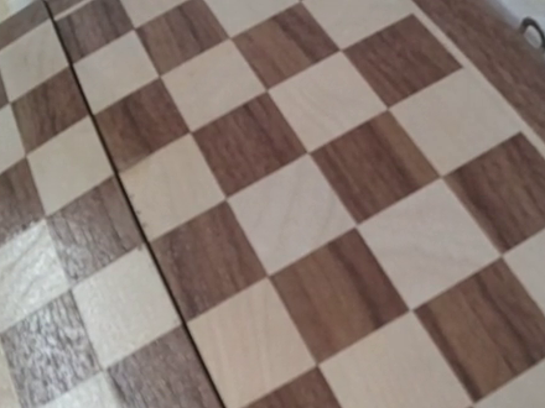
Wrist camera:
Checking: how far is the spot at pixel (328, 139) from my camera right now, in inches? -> Approx. 7.9 inches
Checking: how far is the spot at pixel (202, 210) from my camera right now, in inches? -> Approx. 7.8 inches
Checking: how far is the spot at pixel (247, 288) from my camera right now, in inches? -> Approx. 7.2 inches
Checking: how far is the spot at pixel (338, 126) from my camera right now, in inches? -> Approx. 8.0 inches
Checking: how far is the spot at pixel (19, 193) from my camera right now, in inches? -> Approx. 8.7 inches
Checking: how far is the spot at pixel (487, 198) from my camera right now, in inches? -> Approx. 7.0 inches
